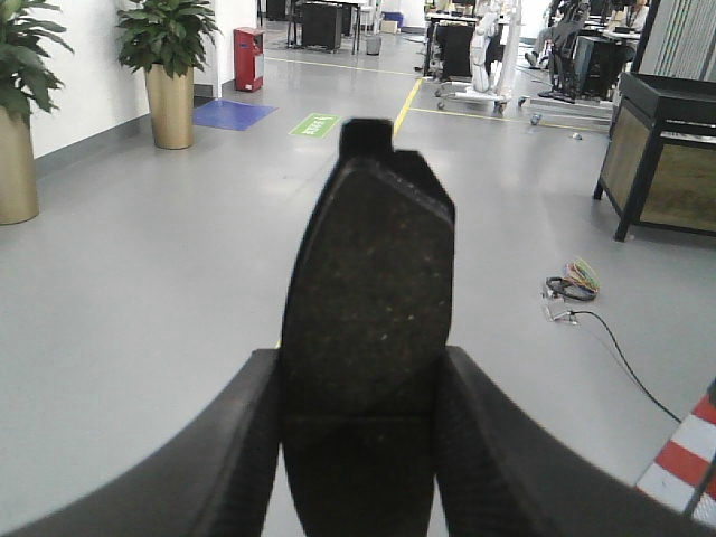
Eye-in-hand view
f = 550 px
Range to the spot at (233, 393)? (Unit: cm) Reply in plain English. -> Roughly 10 cm.
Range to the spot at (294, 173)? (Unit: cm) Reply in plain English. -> Roughly 342 cm.
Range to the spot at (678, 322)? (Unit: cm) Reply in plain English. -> Roughly 223 cm.
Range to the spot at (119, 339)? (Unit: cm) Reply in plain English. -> Roughly 183 cm.
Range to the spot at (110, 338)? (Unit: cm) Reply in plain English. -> Roughly 184 cm.
